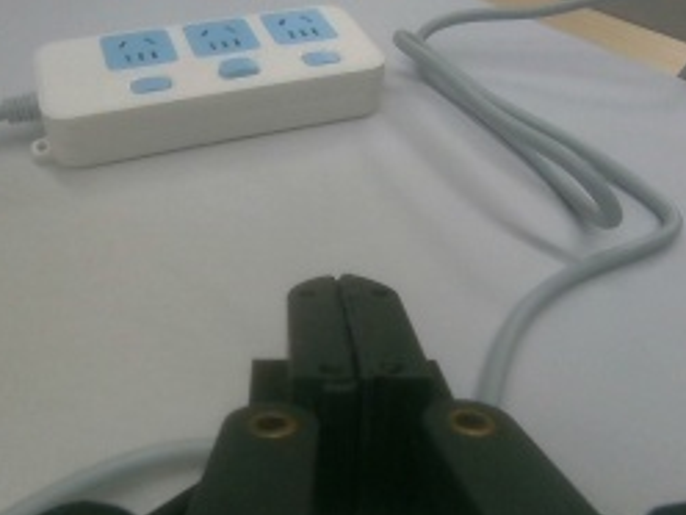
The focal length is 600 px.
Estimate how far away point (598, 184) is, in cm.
24.3
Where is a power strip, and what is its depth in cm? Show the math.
Position in the image: (156, 89)
Edges: (42, 108), (384, 59)
Size in the image = sqrt((384 - 42)^2 + (108 - 59)^2) = 345 px
Physical size ≈ 16.3 cm
Depth = focal length * physical size / size in the image = 600 * 16.3 / 345 = 28.3 cm
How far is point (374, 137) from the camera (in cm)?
30.3
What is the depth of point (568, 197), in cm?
27.5
